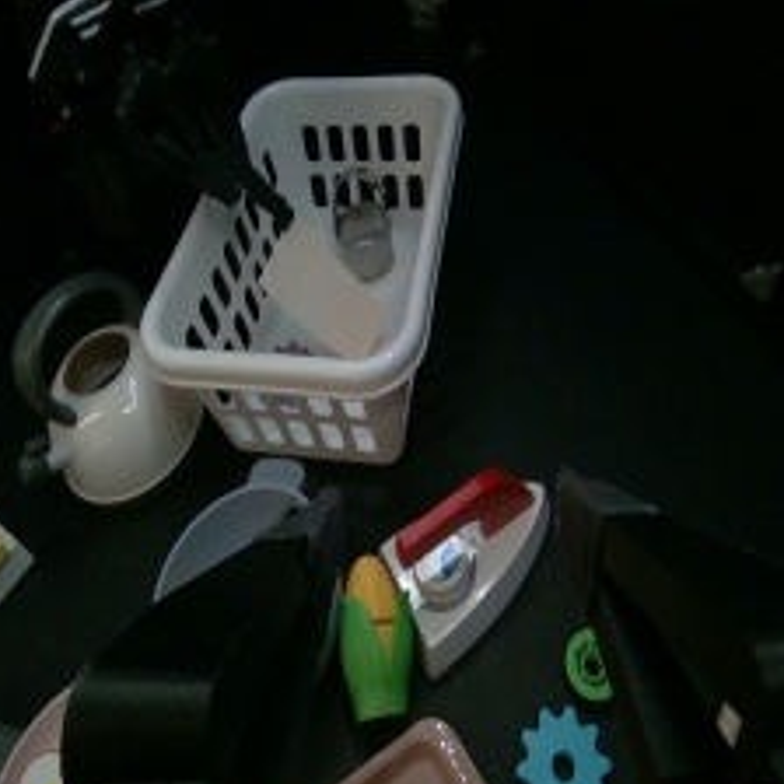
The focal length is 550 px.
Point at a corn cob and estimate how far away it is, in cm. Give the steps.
Pixel: (379, 642)
Edges: (341, 638), (411, 638)
Span in pixels = 411 - 341 = 70 px
True span ≈ 4.2 cm
Distance from the camera = focal length × true span / span in pixels = 550 × 4.2 / 70 = 33.0 cm
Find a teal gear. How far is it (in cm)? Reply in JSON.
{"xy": [565, 764], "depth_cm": 31.5}
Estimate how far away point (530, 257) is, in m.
0.529
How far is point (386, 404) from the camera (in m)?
0.373
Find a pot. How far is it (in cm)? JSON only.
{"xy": [113, 414], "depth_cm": 39.9}
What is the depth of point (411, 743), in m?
0.319
